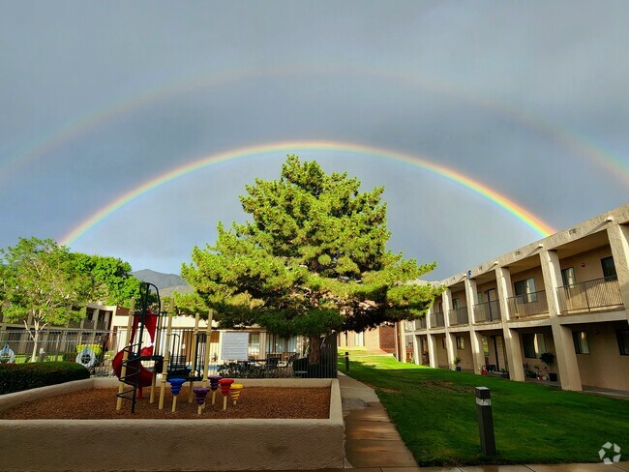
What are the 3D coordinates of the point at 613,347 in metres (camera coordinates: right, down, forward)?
(13.34, 4.99, 16.12)

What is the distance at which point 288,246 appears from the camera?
1611 cm

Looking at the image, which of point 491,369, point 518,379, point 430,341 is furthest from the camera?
point 430,341

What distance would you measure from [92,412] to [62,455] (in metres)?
2.02

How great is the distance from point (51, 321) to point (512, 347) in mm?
35646

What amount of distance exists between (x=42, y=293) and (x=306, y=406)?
3244 centimetres

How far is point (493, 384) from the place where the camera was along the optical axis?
16453 millimetres

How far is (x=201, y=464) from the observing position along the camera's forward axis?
207 inches

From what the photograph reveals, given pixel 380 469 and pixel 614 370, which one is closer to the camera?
pixel 380 469

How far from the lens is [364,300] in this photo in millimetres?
15016

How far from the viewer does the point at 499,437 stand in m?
7.18

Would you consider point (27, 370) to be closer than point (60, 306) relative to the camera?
Yes

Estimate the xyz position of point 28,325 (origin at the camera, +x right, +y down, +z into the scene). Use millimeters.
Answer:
(-25993, 8137, 32812)

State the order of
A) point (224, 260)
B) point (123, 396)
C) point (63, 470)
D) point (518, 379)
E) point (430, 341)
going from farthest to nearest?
point (430, 341) > point (518, 379) > point (224, 260) > point (123, 396) > point (63, 470)

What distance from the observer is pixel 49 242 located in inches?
1262

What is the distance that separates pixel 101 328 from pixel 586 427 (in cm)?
5872

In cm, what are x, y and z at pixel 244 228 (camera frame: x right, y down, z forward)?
(-347, -36, 1788)

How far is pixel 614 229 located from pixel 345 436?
504 inches

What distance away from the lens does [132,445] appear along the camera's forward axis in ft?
17.2

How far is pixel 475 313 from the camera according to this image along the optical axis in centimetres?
2380

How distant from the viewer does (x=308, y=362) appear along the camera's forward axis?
50.2 feet

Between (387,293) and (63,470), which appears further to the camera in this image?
(387,293)

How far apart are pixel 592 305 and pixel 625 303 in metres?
2.15
